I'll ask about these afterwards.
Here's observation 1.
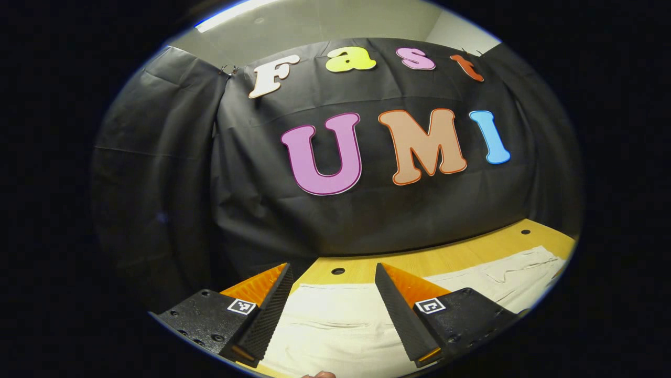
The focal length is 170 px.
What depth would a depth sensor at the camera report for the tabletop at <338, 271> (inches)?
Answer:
22.7 in or so.
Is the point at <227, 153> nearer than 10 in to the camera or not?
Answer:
nope
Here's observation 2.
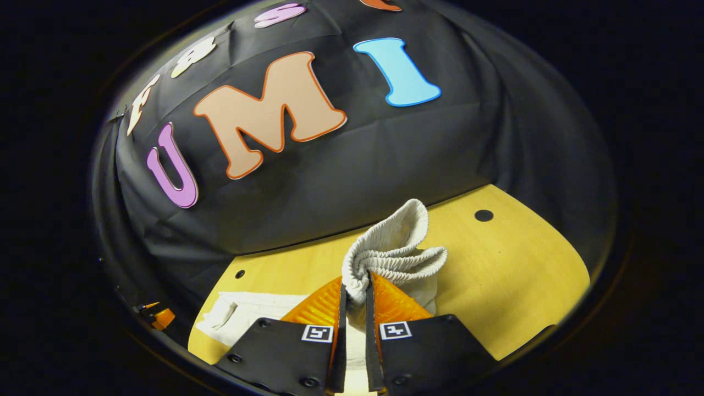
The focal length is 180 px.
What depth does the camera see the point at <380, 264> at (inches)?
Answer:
I'd say 5.7 in.
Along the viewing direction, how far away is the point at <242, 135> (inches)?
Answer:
It's roughly 18.2 in from the lens.
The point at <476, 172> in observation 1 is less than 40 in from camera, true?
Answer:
yep
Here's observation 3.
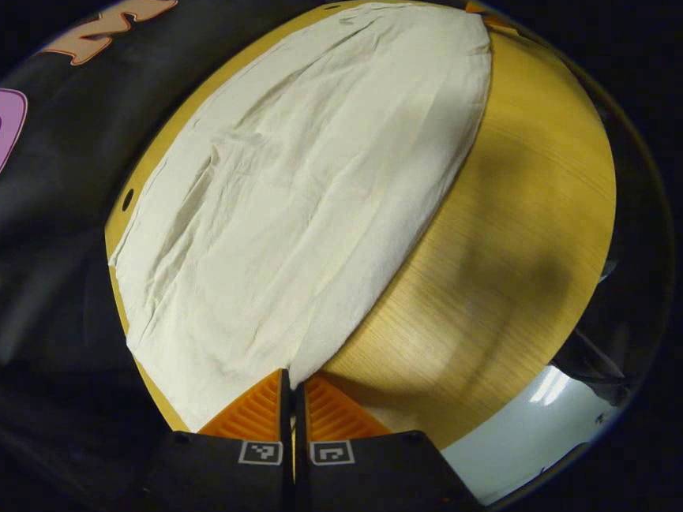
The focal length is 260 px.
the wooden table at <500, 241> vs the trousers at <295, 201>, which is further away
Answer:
The trousers is farther.
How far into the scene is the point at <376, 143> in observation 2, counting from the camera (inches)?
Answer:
Roughly 20.0 in from the viewpoint.
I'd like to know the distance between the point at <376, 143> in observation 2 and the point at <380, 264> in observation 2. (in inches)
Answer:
I get 17.8 in.
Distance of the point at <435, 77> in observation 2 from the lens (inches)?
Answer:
Its depth is about 14.4 in.
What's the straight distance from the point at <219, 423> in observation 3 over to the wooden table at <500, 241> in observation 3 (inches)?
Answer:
6.0 in or so.
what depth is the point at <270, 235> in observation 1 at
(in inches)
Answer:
Roughly 28.1 in from the viewpoint.
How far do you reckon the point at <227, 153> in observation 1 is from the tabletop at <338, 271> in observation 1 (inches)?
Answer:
Just about 30.4 in.
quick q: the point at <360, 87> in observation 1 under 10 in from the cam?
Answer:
nope
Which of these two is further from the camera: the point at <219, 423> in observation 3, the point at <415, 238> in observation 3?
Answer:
The point at <415, 238> in observation 3 sits farther back.
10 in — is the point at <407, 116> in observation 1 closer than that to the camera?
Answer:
nope
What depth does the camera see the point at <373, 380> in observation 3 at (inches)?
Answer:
It's 4.7 in away.
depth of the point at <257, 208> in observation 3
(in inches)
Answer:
Depth: 6.9 in.
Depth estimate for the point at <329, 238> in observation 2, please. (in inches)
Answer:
Roughly 28.6 in from the viewpoint.
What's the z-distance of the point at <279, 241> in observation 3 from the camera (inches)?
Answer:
6.3 in.
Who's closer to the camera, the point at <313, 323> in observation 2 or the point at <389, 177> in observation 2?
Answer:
Looks like the point at <313, 323> in observation 2.
